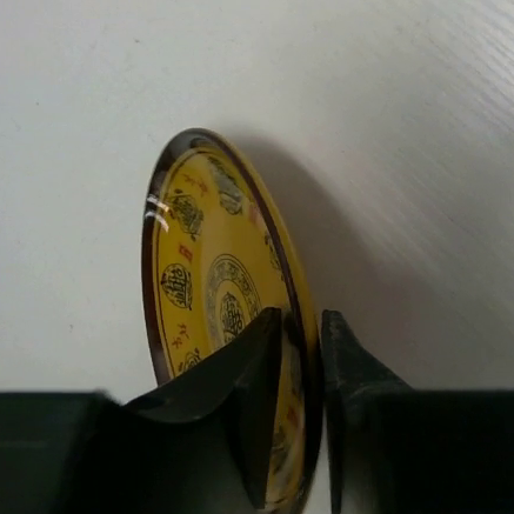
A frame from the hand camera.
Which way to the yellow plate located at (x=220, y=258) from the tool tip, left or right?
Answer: To center on the yellow plate, the arm must translate left.
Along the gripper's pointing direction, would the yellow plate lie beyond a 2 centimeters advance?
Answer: Yes
